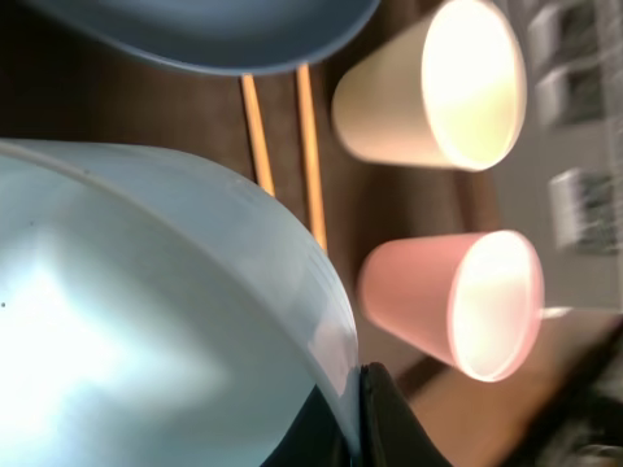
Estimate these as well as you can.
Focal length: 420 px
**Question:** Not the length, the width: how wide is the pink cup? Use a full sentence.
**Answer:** Edge to edge, the pink cup spans 6.6 cm.

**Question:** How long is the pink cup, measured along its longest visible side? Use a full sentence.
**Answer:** At full length, the pink cup measures close to 10.0 cm.

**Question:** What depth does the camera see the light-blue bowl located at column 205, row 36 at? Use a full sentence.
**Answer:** The camera is separated from the light-blue bowl located at column 205, row 36 by 18.9 cm.

